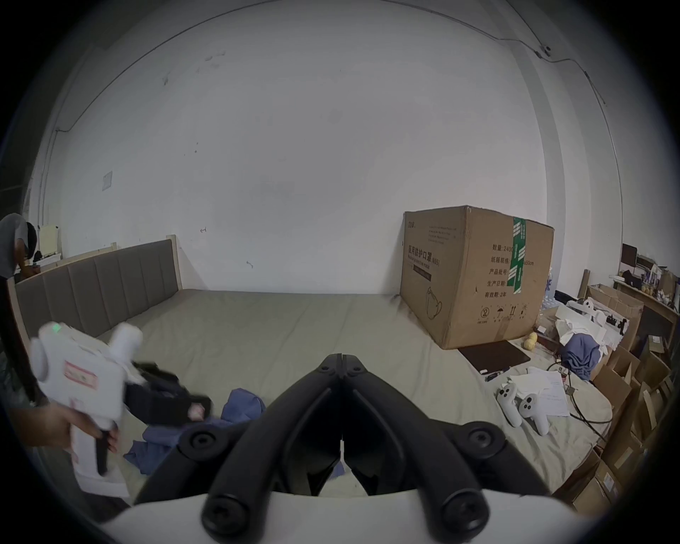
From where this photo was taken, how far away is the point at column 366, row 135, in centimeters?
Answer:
Maybe 98.7 cm.
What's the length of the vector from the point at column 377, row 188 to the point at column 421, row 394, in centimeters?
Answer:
About 101.6 cm.
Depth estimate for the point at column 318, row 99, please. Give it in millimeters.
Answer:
I'd estimate 921 mm.
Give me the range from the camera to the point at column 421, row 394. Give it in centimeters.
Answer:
43.4 cm or so.
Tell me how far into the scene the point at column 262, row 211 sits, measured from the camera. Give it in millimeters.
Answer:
1091 mm from the camera.
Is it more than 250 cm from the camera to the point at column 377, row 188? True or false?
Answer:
false
